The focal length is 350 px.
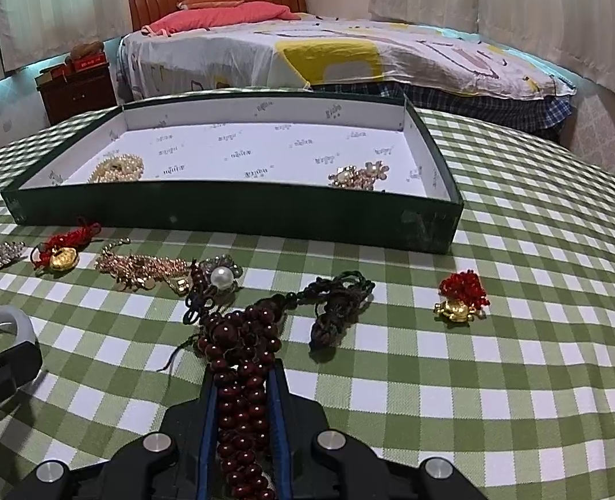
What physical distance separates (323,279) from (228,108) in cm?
27.2

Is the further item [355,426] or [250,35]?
[250,35]

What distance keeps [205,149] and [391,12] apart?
2.06 meters

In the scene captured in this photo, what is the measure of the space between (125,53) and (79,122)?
1772mm

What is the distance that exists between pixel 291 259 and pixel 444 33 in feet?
6.34

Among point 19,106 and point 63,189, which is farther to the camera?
point 19,106

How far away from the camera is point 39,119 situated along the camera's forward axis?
1810 mm

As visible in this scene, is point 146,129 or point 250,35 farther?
point 250,35

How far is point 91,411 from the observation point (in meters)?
0.11

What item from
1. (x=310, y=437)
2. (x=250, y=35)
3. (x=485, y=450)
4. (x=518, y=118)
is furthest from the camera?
(x=518, y=118)

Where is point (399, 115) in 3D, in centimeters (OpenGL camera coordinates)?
(10.0, 14.1, -34.4)

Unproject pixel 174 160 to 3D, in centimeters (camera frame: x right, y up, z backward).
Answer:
(-11.6, 8.3, -29.4)

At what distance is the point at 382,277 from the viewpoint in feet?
0.60

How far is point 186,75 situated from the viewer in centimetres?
88.2

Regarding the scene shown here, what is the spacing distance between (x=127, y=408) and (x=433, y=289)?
155 millimetres

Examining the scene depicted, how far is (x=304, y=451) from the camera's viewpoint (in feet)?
0.23

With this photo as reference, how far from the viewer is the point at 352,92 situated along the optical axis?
619mm

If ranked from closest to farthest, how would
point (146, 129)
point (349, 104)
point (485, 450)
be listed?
point (485, 450)
point (349, 104)
point (146, 129)

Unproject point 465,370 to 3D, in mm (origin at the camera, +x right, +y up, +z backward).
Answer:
(72, -50, -138)

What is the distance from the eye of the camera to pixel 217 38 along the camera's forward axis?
679 mm

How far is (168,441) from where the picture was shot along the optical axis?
66mm

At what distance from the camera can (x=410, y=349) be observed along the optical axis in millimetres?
147

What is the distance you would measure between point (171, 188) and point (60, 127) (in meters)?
0.46
